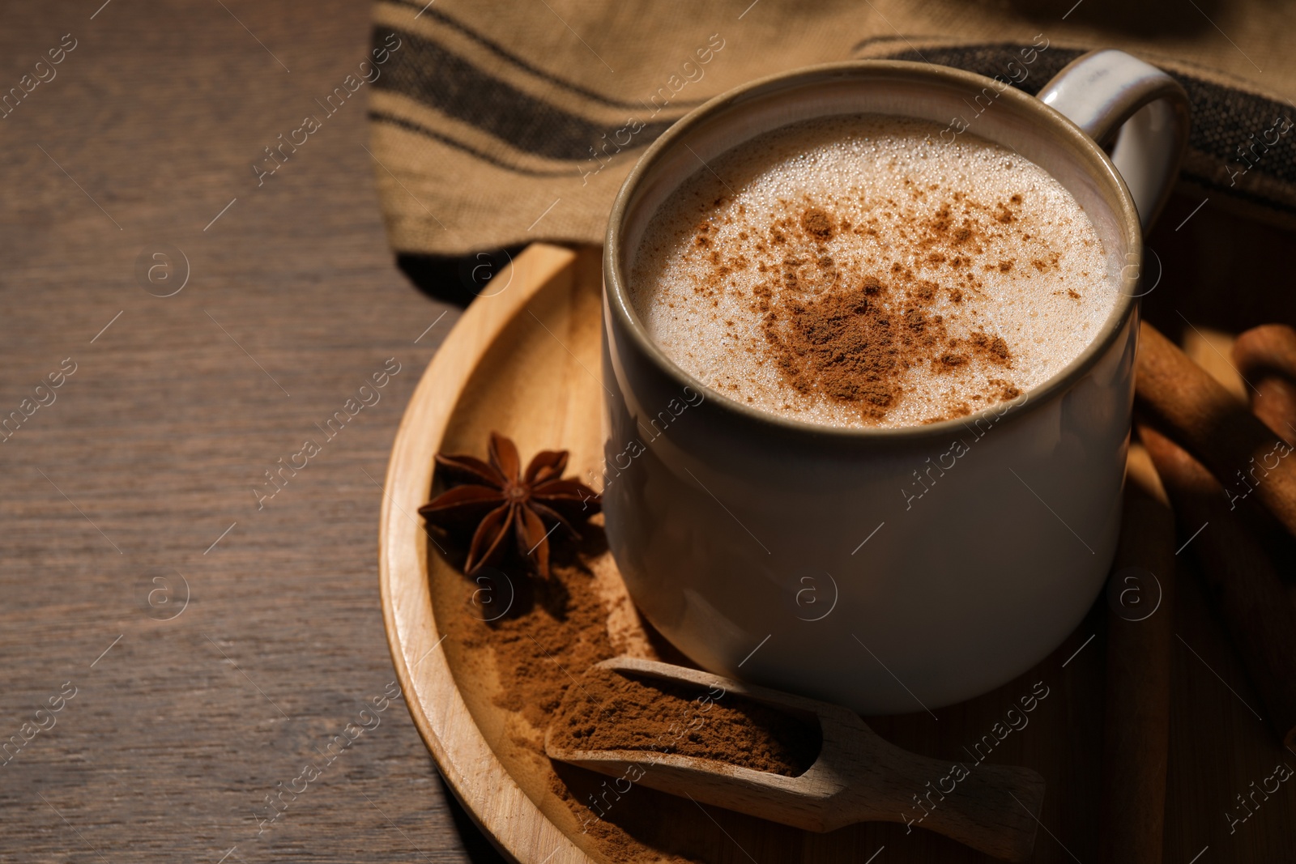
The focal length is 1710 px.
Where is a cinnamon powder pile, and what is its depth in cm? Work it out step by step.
Pixel: (684, 725)
Edges: (564, 704), (818, 745)
Size in pixels = sqrt((818 - 564)**2 + (745 - 704)**2) = 257 px
Physical size ~ 4.1 cm
Depth = focal length * physical size / size in pixels = 1710 * 4.1 / 257 = 27.3 cm
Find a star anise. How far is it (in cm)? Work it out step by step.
Pixel: (509, 503)
Edges: (419, 508), (600, 504)
Size in pixels = sqrt((600 - 419)**2 + (508 - 504)**2) = 181 px
Physical size ~ 3.3 cm
Depth = focal length * physical size / size in pixels = 1710 * 3.3 / 181 = 31.2 cm
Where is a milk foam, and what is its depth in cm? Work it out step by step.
Pixel: (883, 255)
Edges: (630, 271), (1116, 274)
Size in pixels = sqrt((1116 - 630)**2 + (274 - 271)**2) = 486 px
Physical size ~ 7.6 cm
Depth = focal length * physical size / size in pixels = 1710 * 7.6 / 486 = 26.7 cm
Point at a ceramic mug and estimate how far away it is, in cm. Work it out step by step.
Pixel: (888, 501)
Edges: (758, 678), (1101, 51)
Size in pixels = sqrt((1101 - 758)**2 + (678 - 51)**2) = 715 px
Physical size ~ 10.6 cm
Depth = focal length * physical size / size in pixels = 1710 * 10.6 / 715 = 25.4 cm
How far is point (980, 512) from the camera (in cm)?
24.1
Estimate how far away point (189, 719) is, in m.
0.317
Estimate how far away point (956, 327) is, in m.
0.258
